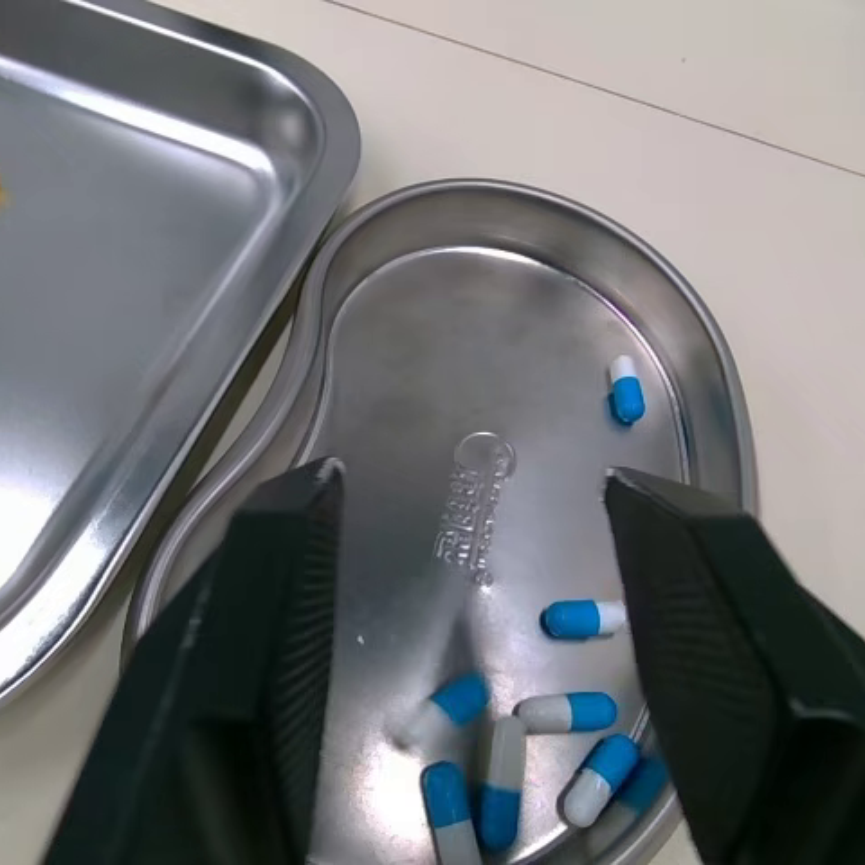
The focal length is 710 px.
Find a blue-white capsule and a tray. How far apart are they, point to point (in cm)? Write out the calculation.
Blue-white capsule: pixel (586, 710), depth ≈ 15.1 cm
Tray: pixel (177, 157), depth ≈ 21.5 cm
Difference in the image plane ≈ 18.2 cm
Depth difference = 21.5 − 15.1 = 6.4 cm
Total distance = √(difference in the image plane² + depth difference²) = √(18.2² + 6.4²) = 19.3 cm
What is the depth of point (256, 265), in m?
0.17
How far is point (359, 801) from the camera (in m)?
0.14
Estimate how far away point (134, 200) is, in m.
0.21
